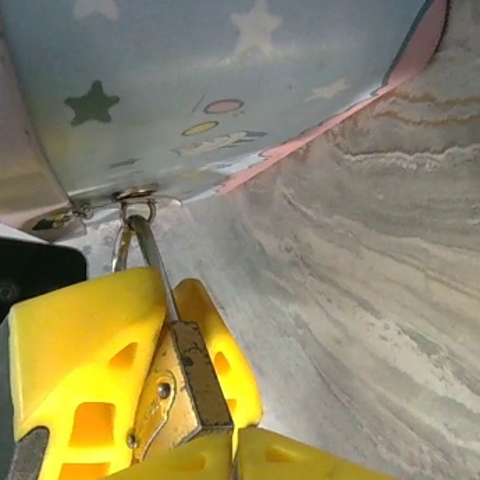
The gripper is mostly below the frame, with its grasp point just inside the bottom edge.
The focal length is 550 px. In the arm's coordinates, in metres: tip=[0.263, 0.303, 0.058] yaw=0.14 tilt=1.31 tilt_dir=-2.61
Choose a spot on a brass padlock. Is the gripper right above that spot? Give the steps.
Brass padlock: at (184, 377)
Where the gripper would land: (453, 393)
Offset right in the image ≈ -0.018 m
Offset up in the image ≈ 0.001 m
Image right, in the arm's axes = (cos(yaw), sin(yaw)) = (cos(0.14), sin(0.14)) = (0.990, 0.140)
Image up, in the arm's axes = (-sin(yaw), cos(yaw)) = (-0.140, 0.990)
Move = offset right × image right + offset up × image up = -0.018 × (0.990, 0.140) + 0.001 × (-0.140, 0.990) = (-0.018, -0.002) m
New position = tip + move = (0.263, 0.303) + (-0.018, -0.002) = (0.245, 0.301) m
Length of the move = √((-0.018)² + (-0.002)²) = 0.018 m
Lined up (within 0.02 m)? 0.018 < 0.02, so yes
